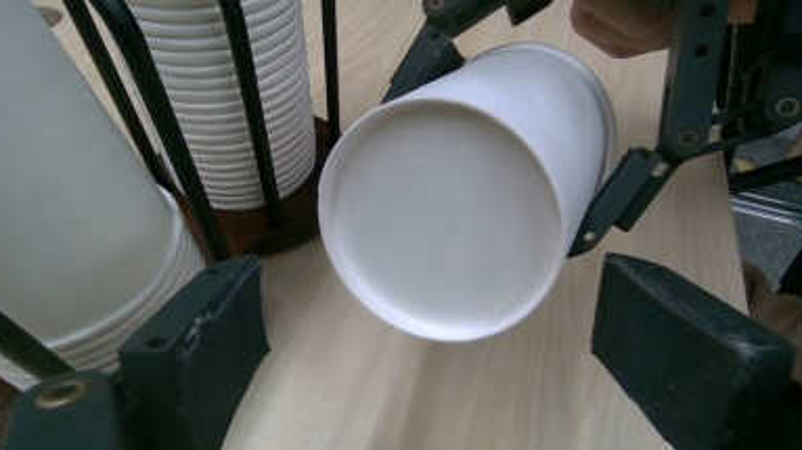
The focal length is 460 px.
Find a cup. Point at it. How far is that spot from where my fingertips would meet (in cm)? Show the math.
Where the fingertips would meet: at (424, 281), depth ≈ 11.4 cm
Cup: at (463, 170), depth ≈ 9.2 cm
Forward = object depth - fingertip depth = 9.2 - 11.4 = -2.2 cm
Right of the fingertips ≈ 0.6 cm
Down from the fingertips ≈ -2.4 cm
Total distance = √(forward² + right² + down²) = √((-2.2)² + 0.6² + (-2.4)²) = 3.3 cm
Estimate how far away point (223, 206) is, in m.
0.217
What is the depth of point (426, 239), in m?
0.101
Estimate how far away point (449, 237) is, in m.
0.099
